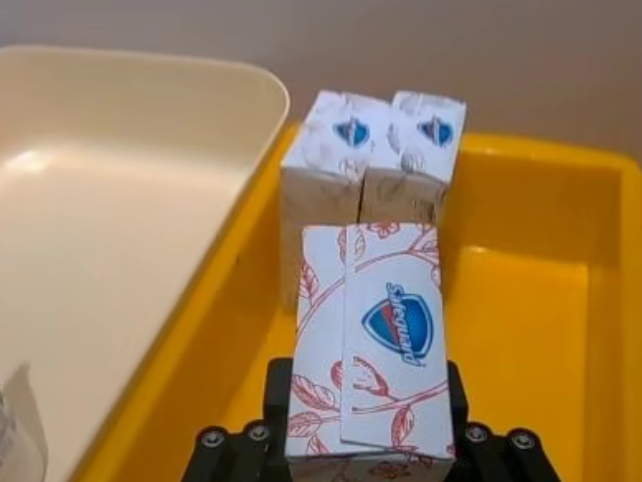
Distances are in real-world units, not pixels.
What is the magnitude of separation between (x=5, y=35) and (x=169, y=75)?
0.125 meters

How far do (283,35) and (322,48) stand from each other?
2.4cm

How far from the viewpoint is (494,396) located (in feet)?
0.992

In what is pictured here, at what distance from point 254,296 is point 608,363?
15.7 cm

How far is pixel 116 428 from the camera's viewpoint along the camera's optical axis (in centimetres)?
22.3

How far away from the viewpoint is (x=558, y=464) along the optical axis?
27.6cm

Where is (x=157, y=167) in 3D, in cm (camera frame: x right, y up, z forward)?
(-11.1, 5.0, 44.2)

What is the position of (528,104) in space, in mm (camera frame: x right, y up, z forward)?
(113, 74, 352)

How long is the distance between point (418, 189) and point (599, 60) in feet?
0.439

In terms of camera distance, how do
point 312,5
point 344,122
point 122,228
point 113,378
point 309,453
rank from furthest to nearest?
point 122,228
point 312,5
point 113,378
point 344,122
point 309,453

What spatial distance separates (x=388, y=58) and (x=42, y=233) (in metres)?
0.238

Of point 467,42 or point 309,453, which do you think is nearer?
point 309,453

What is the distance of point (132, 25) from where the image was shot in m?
0.398

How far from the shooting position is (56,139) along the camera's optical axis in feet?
1.502

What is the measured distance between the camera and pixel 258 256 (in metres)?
0.306

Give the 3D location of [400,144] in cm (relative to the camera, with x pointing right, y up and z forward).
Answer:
(3.3, 4.1, 27.4)

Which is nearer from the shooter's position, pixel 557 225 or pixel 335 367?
pixel 335 367

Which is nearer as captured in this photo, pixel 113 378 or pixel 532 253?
pixel 113 378

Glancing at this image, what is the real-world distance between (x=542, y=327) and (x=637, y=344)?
9.3 cm

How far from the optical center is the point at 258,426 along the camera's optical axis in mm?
149

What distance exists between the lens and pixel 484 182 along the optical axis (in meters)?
0.337

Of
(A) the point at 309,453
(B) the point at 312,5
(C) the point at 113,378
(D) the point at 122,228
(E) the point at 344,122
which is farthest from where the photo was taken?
(D) the point at 122,228

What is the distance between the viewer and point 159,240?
0.397 m
